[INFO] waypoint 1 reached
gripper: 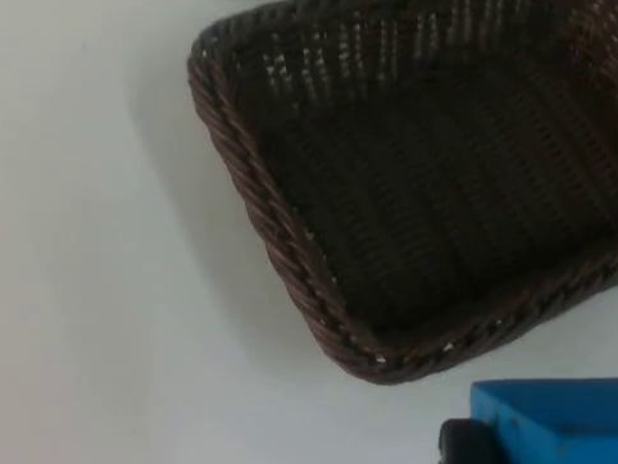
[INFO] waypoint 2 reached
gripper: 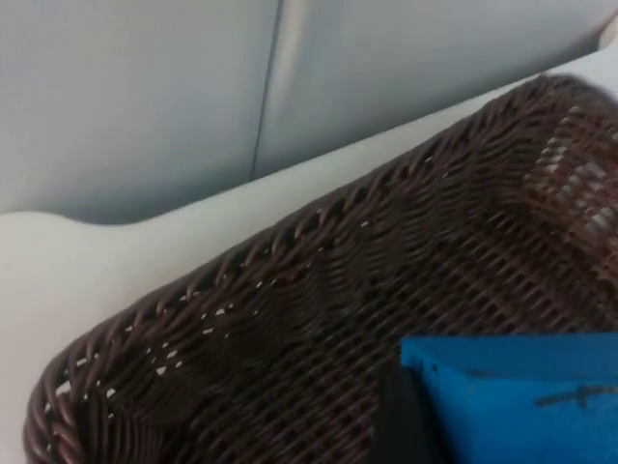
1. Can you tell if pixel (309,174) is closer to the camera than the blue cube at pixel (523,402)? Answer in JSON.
{"estimate": false}
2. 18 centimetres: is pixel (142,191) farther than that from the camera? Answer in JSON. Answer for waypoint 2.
{"estimate": true}
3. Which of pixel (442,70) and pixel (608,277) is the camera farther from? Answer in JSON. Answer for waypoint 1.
{"estimate": "pixel (442,70)"}
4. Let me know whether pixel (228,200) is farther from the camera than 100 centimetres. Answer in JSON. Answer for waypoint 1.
{"estimate": false}
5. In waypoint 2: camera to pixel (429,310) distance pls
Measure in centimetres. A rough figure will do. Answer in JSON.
{"estimate_cm": 28}
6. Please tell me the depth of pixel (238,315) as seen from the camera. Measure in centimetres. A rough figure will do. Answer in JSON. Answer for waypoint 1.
{"estimate_cm": 40}
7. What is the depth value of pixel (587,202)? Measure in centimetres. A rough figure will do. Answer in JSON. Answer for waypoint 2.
{"estimate_cm": 30}
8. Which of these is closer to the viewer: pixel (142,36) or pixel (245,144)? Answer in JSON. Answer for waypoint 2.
{"estimate": "pixel (142,36)"}
